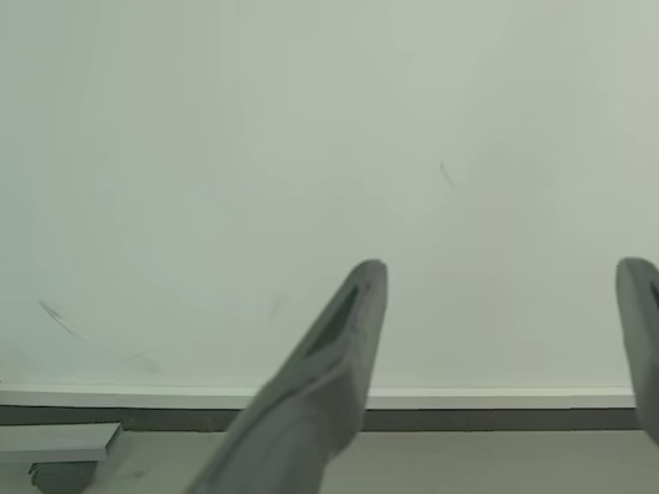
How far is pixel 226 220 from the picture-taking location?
25.80 inches

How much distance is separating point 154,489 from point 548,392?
1.534 feet

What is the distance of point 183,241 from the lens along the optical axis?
2.207 ft

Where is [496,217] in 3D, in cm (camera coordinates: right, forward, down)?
(17.7, 60.7, -3.1)

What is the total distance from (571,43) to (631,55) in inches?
2.41

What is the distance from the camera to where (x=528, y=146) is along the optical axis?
0.566 meters

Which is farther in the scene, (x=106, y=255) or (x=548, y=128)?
(x=106, y=255)

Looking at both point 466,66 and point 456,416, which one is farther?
point 456,416

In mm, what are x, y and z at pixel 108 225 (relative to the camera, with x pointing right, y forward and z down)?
(-220, 676, -23)

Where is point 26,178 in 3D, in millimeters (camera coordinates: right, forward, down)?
(-290, 661, -69)

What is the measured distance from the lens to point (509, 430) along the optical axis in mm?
743

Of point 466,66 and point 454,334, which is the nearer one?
point 466,66

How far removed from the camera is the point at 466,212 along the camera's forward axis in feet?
2.003

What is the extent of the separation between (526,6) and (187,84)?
0.328 metres

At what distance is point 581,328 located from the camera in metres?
0.659

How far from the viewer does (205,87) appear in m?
0.593

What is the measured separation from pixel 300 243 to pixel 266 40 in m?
0.211

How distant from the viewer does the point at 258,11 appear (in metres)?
0.552

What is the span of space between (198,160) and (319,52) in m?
0.165

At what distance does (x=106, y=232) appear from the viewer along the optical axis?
0.680 meters

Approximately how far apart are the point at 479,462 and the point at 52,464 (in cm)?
46.6
